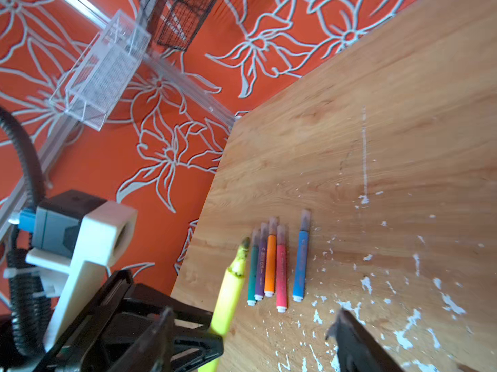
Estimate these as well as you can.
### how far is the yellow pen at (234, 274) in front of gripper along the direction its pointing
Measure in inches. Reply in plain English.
The forward offset of the yellow pen at (234, 274) from the gripper's fingertips along the tool axis is 2.2 inches.

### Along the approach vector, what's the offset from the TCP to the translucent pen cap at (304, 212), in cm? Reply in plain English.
For the fingertips to be even with the translucent pen cap at (304, 212), the arm must advance 26.8 centimeters.

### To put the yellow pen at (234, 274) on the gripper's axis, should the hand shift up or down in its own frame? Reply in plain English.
For pointing at the yellow pen at (234, 274), the required vertical shift in the tool frame is down.

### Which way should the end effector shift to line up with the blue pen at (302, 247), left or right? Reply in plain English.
In the photo, the blue pen at (302, 247) is found to the right of the gripper.

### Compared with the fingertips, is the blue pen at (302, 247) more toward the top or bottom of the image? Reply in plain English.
The blue pen at (302, 247) is closer to the top edge than the fingertips.

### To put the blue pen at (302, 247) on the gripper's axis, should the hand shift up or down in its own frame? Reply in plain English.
In the gripper's frame, the vertical direction toward the blue pen at (302, 247) is down.

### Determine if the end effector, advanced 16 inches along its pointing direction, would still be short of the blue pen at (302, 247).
no

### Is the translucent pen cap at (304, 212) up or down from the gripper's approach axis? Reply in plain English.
For pointing at the translucent pen cap at (304, 212), the required vertical shift in the end effector's frame is down.

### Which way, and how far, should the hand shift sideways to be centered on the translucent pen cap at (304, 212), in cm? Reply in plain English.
The side-to-side move that centers the gripper on the translucent pen cap at (304, 212) is 8.8 centimeters to the right.

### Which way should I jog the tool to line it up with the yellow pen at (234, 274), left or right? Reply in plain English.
Relative to the gripper, the yellow pen at (234, 274) is on the left.

